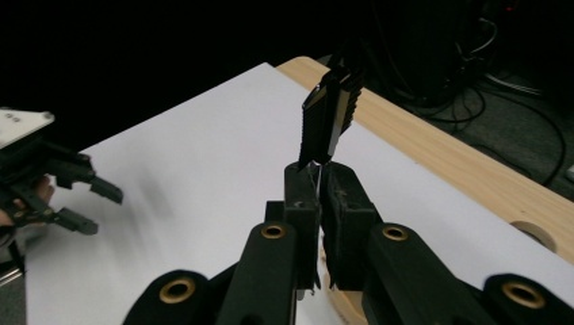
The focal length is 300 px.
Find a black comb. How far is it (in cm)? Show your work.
Location: (329, 104)
Endpoints: (312, 161), (341, 66)
Span in pixels = √((341 − 312)² + (161 − 66)²) = 99 px
Real span ≈ 3.0 cm
Distance = focal length × real span ÷ span in pixels = 300 × 3.0 ÷ 99 = 9.1 cm
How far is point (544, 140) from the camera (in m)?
1.250
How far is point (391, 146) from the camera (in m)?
0.429
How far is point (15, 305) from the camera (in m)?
1.060
